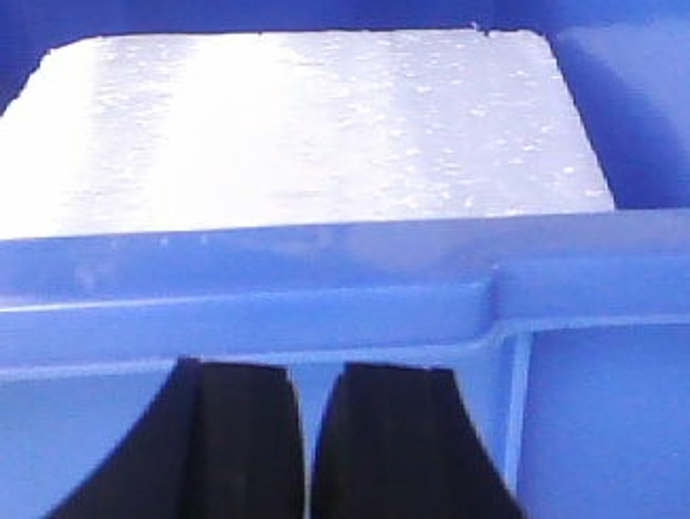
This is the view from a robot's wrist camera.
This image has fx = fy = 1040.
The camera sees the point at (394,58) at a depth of 48 centimetres.
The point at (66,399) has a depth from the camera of 20 centimetres.
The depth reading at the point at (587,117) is 47 centimetres.
